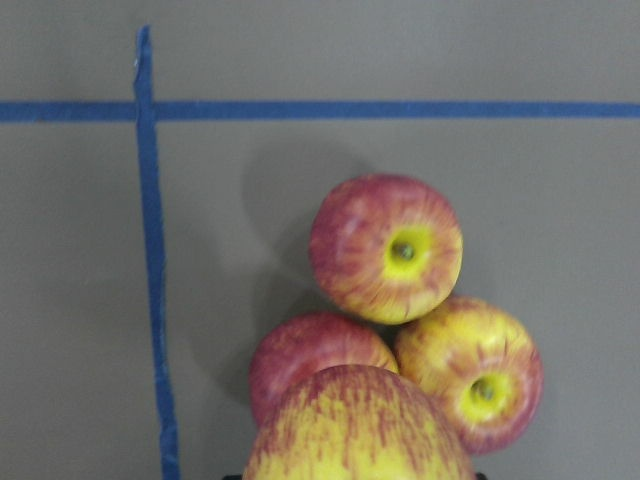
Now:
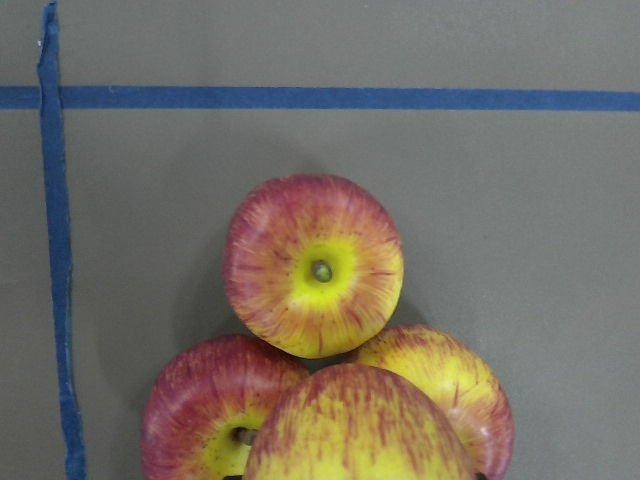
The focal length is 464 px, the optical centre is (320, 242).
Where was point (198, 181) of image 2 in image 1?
[273, 182]
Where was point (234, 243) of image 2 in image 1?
[337, 232]
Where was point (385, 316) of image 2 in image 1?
[452, 285]
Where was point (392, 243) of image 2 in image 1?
[456, 227]
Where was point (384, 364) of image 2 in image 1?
[446, 327]
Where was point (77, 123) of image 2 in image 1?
[169, 134]
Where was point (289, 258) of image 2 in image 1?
[383, 241]
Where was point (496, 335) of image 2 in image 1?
[510, 302]
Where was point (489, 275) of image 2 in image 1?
[504, 253]
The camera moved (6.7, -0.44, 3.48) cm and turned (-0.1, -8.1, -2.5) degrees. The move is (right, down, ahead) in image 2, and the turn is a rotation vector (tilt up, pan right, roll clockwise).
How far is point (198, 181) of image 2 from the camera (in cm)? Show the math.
In image 1: (273, 182)
Lens distortion: small
Corrected for the turn = (273, 182) rotated by (0.1, 8.1, 2.5) degrees = (341, 181)
Shift in x = 341 - 198 = 143 px
Pixels from centre = 341 - 320 = 21 px
Depth = (focal length * move right - pixels from centre * move ahead) / shift = (464 * 6.7 - 21 * 3.48) / 143 = (3108.8 - 73.08) / 143 = 3035.72 / 143 = 21.2 cm
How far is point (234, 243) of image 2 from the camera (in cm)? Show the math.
In image 1: (337, 232)
Lens distortion: small
Corrected for the turn = (337, 232) rotated by (0.1, 8.1, 2.5) degrees = (404, 233)
Shift in x = 404 - 234 = 170 px
Pixels from centre = 404 - 320 = 84 px
Depth = (focal length * move right - pixels from centre * move ahead) / shift = (464 * 6.7 - 84 * 3.48) / 170 = (3108.8 - 292.32) / 170 = 2816.48 / 170 = 16.6 cm
